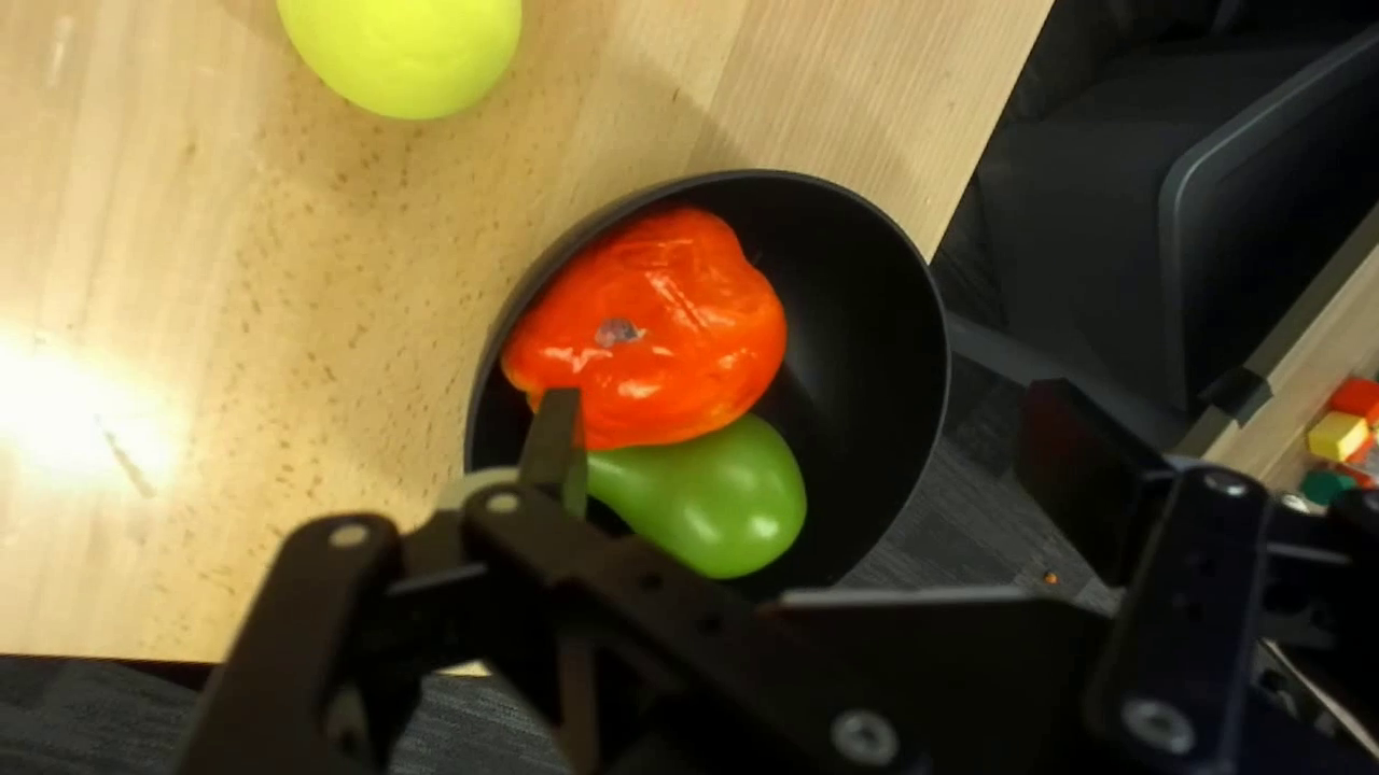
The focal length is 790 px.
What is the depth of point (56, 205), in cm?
21.8
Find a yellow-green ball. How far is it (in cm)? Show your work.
Location: (409, 55)
Opposite edges: (304, 59), (510, 59)
Apparent size = 510 − 304 = 206 px
Real size ≈ 4.8 cm
Depth = focal length × real size ÷ apparent size = 790 × 4.8 ÷ 206 = 18.4 cm
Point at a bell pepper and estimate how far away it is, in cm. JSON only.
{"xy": [653, 324], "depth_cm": 22.4}
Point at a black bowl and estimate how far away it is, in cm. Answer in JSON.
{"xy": [854, 399], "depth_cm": 31.3}
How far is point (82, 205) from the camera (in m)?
0.220
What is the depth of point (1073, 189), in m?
1.184
